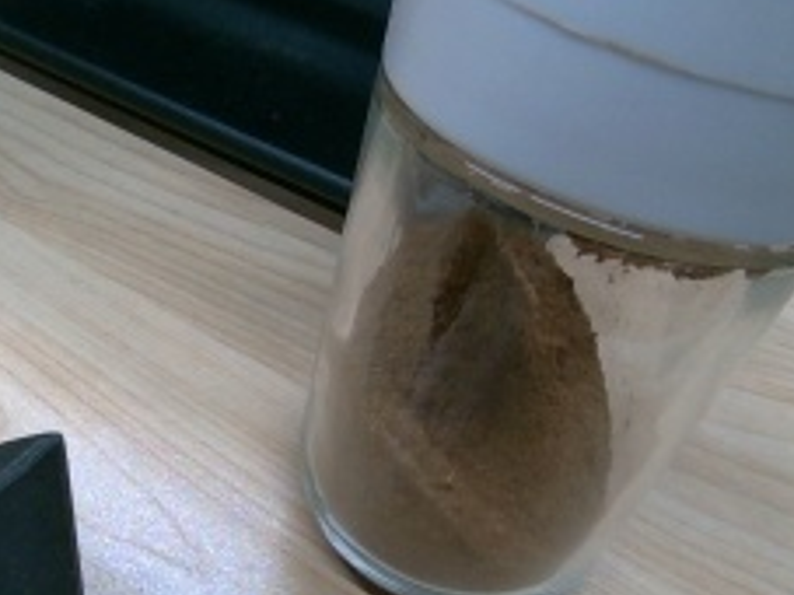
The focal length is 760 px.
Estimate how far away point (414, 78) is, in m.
0.081
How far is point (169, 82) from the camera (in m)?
0.234
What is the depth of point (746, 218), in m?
0.073
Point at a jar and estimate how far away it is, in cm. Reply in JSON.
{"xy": [617, 173], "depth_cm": 7.1}
